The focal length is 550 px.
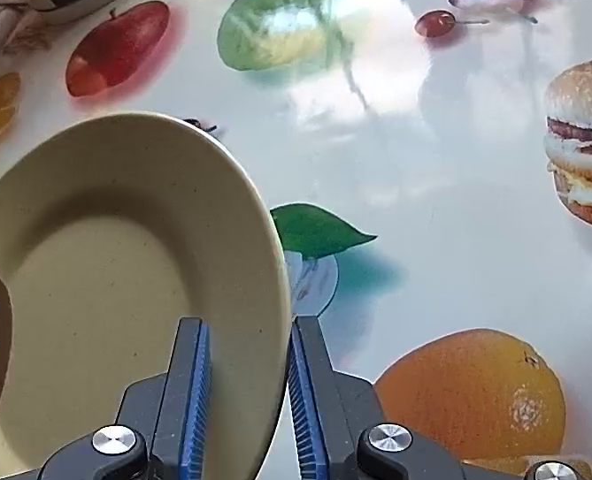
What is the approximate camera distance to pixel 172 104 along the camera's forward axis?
274 millimetres

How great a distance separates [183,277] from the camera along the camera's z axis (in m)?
0.14

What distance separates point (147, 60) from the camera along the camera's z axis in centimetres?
30.2

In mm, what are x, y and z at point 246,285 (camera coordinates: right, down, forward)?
(-11, 11, 127)

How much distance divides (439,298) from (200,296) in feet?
0.27

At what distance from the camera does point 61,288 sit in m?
0.16

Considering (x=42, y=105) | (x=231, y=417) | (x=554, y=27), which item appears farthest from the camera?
(x=42, y=105)

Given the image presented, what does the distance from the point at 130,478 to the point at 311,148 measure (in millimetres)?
172

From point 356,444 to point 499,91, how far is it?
16.9cm

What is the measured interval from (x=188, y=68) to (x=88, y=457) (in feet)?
0.81

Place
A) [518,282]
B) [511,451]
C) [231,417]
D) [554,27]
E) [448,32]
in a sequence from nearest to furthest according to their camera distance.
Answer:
[231,417]
[511,451]
[518,282]
[554,27]
[448,32]

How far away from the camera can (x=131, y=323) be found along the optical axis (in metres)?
0.14

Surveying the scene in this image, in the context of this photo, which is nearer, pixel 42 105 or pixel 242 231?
pixel 242 231

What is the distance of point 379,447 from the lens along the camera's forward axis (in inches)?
3.11

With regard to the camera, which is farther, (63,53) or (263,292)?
(63,53)

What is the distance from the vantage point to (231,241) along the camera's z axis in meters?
0.13

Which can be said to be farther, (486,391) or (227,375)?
(486,391)

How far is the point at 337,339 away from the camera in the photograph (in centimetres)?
18.4

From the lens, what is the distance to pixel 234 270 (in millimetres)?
130

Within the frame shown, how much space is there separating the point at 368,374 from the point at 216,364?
0.221ft

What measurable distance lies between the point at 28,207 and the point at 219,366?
9.6 cm

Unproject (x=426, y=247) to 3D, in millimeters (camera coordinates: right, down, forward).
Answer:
(46, 3, 187)

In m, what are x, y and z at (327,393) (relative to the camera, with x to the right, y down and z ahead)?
(0.006, 0.027, 0.094)
